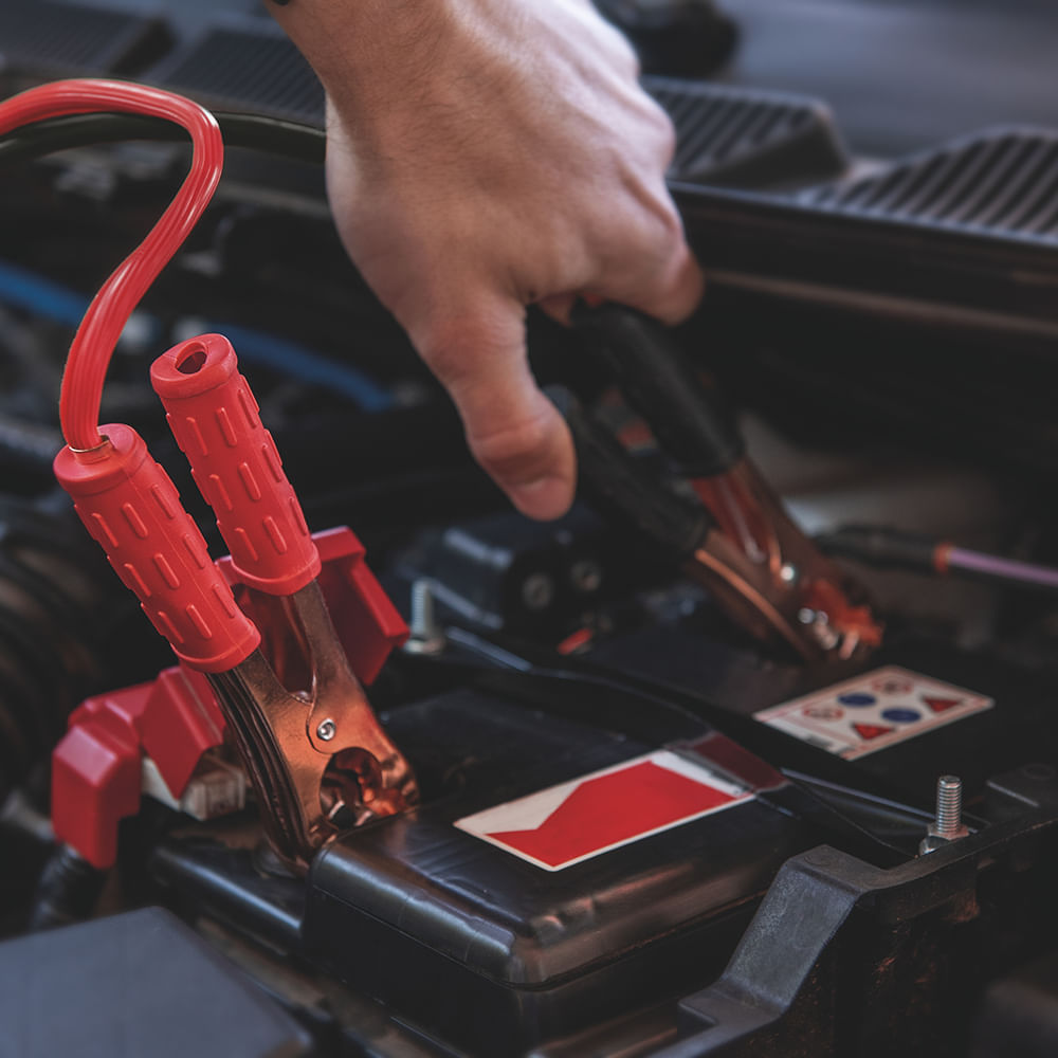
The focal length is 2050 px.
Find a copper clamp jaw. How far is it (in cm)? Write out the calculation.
Position in the image: (309, 731)
Opposite edges: (271, 596), (336, 833)
Apparent span = √((336 - 271)² + (833 - 596)²) = 246 px
Real span ≈ 7.8 cm
Distance from the camera = focal length · real span / apparent span = 2050 · 7.8 / 246 = 65.0 cm
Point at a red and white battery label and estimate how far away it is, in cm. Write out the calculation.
Position in the image: (605, 809)
Opposite edges: (459, 828), (747, 790)
Apparent span = √((747 - 459)² + (828 - 790)²) = 290 px
Real span ≈ 9.3 cm
Distance from the camera = focal length · real span / apparent span = 2050 · 9.3 / 290 = 65.7 cm
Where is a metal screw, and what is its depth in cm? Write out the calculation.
Position in the image: (946, 816)
Opposite edges: (932, 851), (956, 776)
Apparent span = √((956 - 932)² + (851 - 776)²) = 79 px
Real span ≈ 2.4 cm
Distance from the camera = focal length · real span / apparent span = 2050 · 2.4 / 79 = 62.3 cm
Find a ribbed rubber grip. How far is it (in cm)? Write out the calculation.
Position in the image: (235, 463)
Opposite edges: (182, 343), (292, 593)
Apparent span = √((292 - 182)² + (593 - 343)²) = 273 px
Real span ≈ 7.9 cm
Distance from the camera = focal length · real span / apparent span = 2050 · 7.9 / 273 = 59.3 cm
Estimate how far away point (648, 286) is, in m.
0.781
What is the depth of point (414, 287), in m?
0.709
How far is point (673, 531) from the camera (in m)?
0.772
